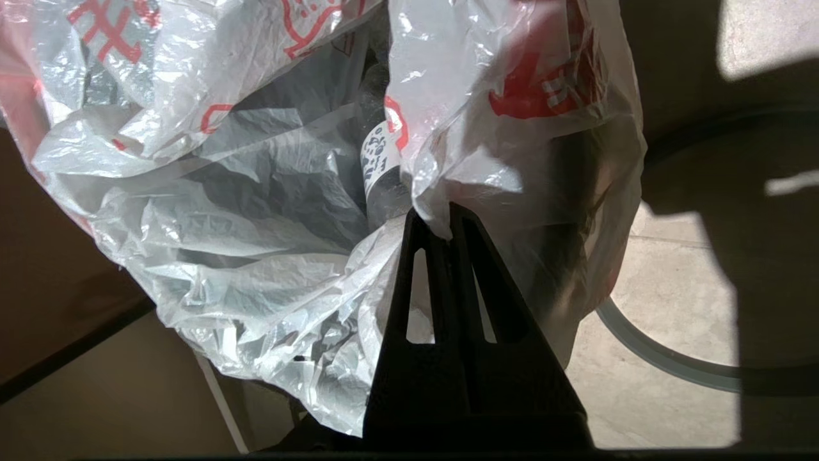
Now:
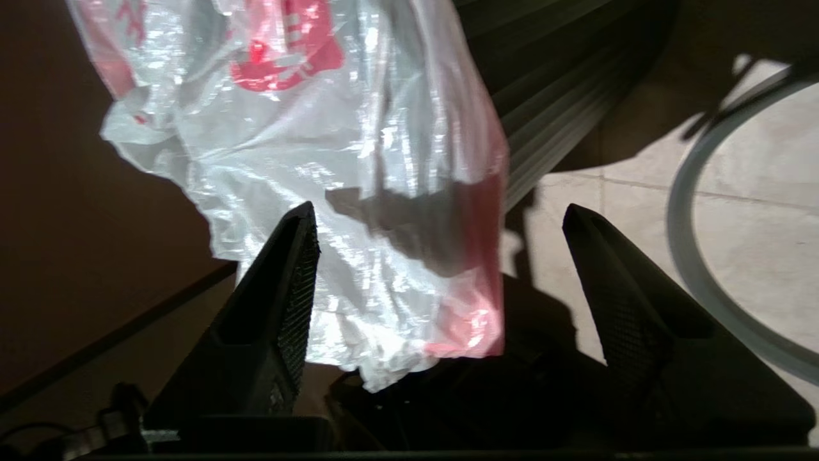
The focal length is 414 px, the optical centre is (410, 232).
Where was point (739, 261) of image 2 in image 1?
[634, 288]
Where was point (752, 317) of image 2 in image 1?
[644, 334]
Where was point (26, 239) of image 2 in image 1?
out of view
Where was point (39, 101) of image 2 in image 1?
out of view
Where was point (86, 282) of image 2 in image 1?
out of view
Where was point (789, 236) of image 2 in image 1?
[669, 265]
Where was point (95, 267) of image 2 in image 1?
out of view
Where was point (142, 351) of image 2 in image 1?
out of view
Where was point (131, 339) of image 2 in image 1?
out of view
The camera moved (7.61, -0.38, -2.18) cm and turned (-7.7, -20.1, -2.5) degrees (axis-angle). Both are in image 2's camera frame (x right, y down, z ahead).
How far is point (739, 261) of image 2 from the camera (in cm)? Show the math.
Same point in image 1: (634, 288)
Lens distortion: small
Corrected for the turn = (634, 288) rotated by (7.7, 20.1, 2.5) degrees = (870, 257)
Shift in x = 870 - 739 = 131 px
Pixels from centre = 870 - 410 = 460 px
Depth = (focal length · move right - pixels from centre · move ahead) / shift = (414 · 7.61 - 460 · (-2.18)) / 131 = (3150.54 - (-1002.8)) / 131 = 4153.34 / 131 = 31.7 cm
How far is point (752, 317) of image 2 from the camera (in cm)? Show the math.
Same point in image 1: (644, 334)
Lens distortion: small
Corrected for the turn = (644, 334) rotated by (7.7, 20.1, 2.5) degrees = (877, 316)
Shift in x = 877 - 752 = 125 px
Pixels from centre = 877 - 410 = 467 px
Depth = (focal length · move right - pixels from centre · move ahead) / shift = (414 · 7.61 - 467 · (-2.18)) / 125 = (3150.54 - (-1018.06)) / 125 = 4168.6 / 125 = 33.3 cm
